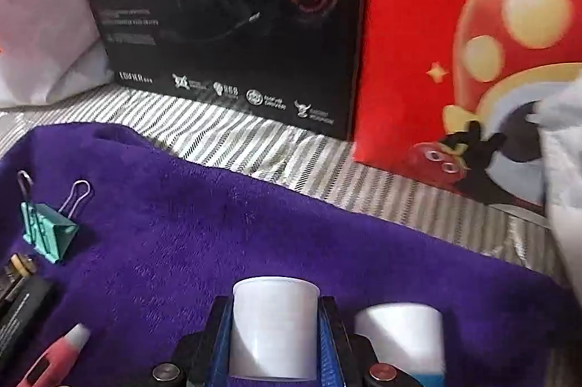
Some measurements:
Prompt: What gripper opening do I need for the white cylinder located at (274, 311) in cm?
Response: About 2.6 centimeters

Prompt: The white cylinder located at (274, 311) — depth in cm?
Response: About 10.1 centimeters

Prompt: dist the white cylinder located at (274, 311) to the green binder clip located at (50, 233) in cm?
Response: About 14.4 centimeters

